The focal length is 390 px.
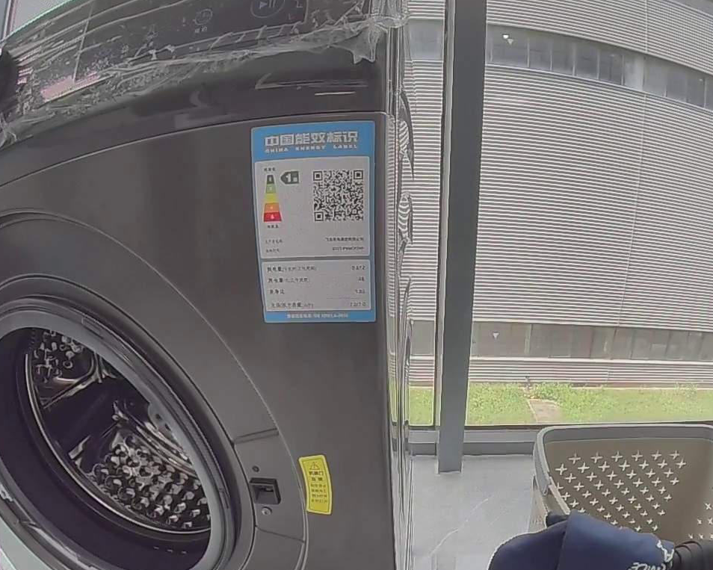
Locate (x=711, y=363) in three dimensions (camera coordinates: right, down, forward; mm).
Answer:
(1139, 188, 919)

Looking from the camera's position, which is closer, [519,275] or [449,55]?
[449,55]

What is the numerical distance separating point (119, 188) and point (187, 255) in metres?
0.064

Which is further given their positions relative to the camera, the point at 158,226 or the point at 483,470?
the point at 483,470

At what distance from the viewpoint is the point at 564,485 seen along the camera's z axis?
52.0cm

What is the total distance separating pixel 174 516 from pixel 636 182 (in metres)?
1.189

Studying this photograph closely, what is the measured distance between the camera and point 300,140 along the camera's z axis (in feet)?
0.697

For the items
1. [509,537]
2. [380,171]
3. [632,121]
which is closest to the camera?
[380,171]

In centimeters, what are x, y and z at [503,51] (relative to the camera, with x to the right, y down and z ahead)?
(31.7, -57.5, 85.3)

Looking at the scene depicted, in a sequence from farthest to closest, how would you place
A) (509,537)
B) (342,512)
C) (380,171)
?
(509,537)
(342,512)
(380,171)

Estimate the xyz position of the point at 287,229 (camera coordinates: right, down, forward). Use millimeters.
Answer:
(-38, -31, 222)

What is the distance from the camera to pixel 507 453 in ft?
3.198

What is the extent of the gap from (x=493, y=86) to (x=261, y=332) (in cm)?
90.1

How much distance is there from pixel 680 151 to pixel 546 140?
38.1 cm

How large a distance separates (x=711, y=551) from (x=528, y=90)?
0.988 meters

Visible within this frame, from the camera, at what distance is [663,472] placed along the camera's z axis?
1.594 feet

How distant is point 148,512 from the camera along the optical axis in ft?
1.400

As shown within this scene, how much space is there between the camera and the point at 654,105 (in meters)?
0.806

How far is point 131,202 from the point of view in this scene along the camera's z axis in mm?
235

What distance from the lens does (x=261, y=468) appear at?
267 millimetres

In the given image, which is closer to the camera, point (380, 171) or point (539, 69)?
point (380, 171)

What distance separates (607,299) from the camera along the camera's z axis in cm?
93.4

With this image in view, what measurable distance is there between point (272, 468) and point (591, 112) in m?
1.030
